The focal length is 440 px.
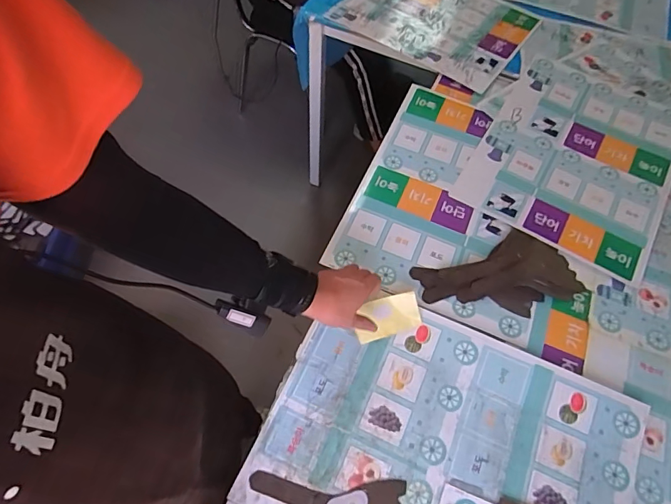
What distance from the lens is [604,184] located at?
37.27 inches

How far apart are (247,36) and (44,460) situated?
5.756 feet

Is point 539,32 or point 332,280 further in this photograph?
point 539,32

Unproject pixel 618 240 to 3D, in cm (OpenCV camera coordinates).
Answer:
(56.0, -2.3, 87.2)

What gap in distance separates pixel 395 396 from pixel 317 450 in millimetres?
143

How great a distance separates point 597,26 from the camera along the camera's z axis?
4.318 feet

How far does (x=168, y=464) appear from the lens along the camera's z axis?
17.63 inches

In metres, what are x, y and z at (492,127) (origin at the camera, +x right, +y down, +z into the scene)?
(0.359, -0.285, 1.008)

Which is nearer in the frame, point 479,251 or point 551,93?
point 479,251

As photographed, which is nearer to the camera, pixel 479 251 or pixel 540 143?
pixel 479 251

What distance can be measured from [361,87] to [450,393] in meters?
1.249

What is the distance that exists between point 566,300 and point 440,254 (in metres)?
0.240

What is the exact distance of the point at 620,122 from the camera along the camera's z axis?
1062 millimetres

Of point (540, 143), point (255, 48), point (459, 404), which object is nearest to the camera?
point (459, 404)

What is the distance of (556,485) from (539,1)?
4.382ft

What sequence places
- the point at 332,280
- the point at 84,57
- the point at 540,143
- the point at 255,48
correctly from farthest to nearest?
the point at 255,48, the point at 540,143, the point at 332,280, the point at 84,57

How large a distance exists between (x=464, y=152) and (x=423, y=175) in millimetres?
124

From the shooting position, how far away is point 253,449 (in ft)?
2.100

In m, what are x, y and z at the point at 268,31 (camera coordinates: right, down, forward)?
(-0.250, -0.825, 1.649)

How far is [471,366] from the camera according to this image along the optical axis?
715 millimetres

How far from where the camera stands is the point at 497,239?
33.44 inches

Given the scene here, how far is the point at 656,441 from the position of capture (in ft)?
2.254

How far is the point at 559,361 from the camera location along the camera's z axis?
74.7 centimetres
